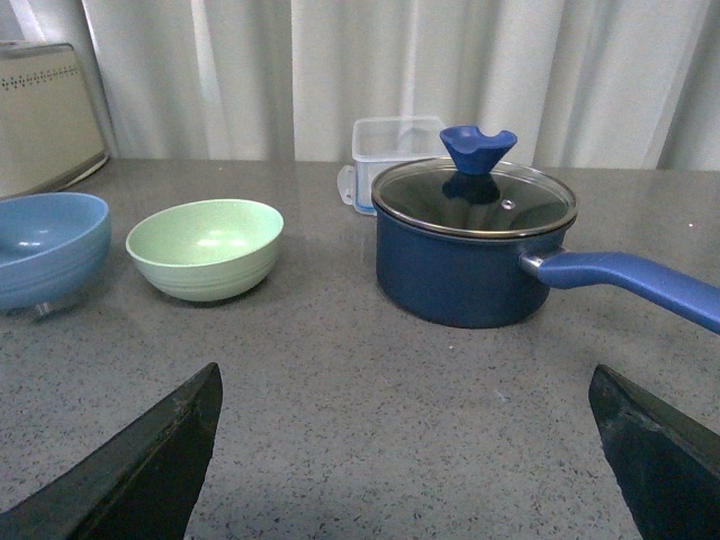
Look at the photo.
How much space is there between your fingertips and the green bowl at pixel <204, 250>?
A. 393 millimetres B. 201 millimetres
A
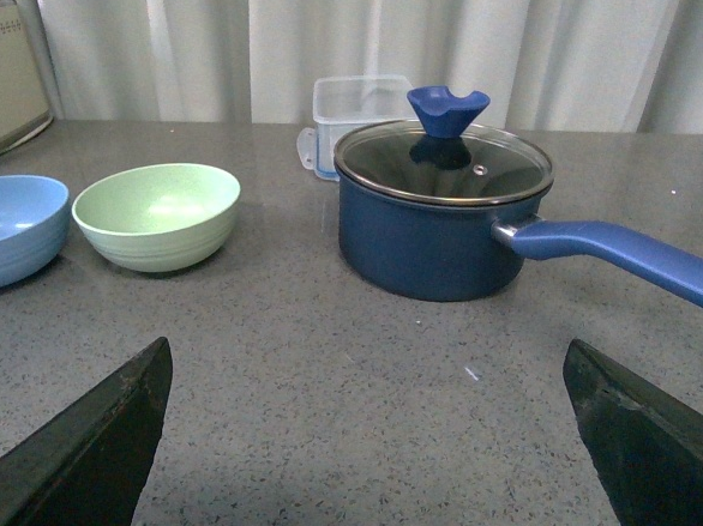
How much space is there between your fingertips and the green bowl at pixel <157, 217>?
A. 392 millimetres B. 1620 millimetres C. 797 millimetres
A
